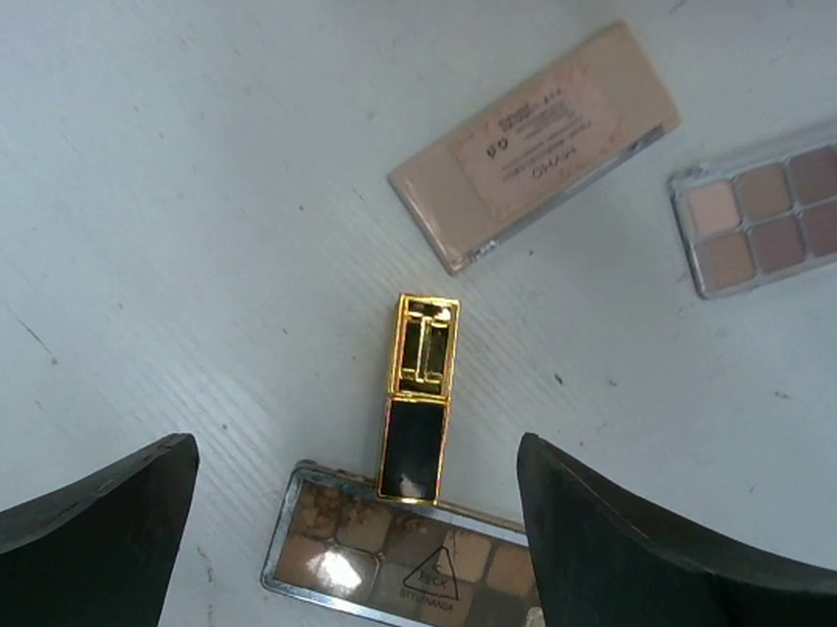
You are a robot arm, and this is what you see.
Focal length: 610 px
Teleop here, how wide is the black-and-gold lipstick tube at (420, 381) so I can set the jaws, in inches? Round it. about 1 in
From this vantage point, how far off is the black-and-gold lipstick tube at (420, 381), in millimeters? about 214 mm
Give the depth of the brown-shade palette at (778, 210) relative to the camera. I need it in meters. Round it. about 0.23 m
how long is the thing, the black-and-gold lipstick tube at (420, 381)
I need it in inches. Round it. about 3 in
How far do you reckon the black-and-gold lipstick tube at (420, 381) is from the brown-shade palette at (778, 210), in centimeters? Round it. about 16 cm
